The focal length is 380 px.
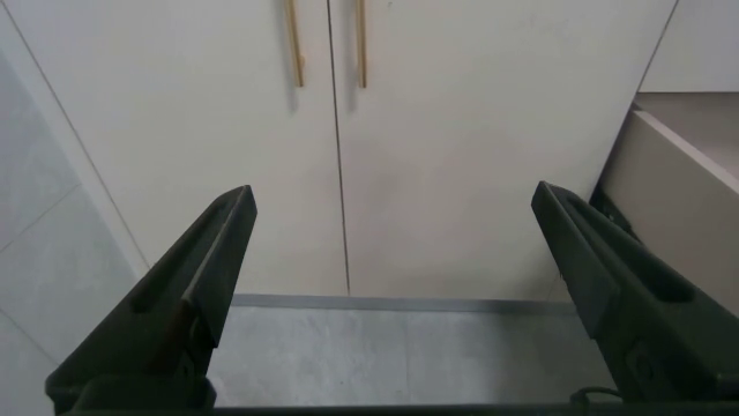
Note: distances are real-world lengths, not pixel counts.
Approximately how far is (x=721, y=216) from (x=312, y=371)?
654 mm

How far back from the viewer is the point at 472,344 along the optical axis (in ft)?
2.488

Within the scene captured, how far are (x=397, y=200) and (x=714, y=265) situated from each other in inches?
14.82

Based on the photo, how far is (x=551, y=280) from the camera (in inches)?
27.17

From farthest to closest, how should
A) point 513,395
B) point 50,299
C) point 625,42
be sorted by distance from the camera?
point 513,395 → point 50,299 → point 625,42

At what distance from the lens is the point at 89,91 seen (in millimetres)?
488

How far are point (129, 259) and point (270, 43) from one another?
492 mm

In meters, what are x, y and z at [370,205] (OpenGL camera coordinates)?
(0.000, 0.008, -0.591)

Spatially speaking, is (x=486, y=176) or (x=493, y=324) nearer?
(x=486, y=176)

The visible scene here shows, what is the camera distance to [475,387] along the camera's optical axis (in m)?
0.697

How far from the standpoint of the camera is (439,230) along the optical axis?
24.39 inches

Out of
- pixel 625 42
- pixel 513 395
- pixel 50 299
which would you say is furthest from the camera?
pixel 513 395

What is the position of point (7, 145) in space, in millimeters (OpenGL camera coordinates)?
(-466, 82, -472)

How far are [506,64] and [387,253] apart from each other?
0.352 metres

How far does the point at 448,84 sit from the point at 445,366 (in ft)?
1.744

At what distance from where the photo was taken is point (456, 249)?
2.116 feet

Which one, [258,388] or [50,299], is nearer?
[50,299]

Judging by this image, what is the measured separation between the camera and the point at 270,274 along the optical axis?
69.3 cm

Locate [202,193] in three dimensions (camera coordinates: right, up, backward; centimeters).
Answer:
(-26.2, 2.5, -58.4)

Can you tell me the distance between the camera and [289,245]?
2.121 feet

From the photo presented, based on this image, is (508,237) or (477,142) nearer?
(477,142)

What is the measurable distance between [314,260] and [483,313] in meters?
0.399

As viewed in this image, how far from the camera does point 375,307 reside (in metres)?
0.816
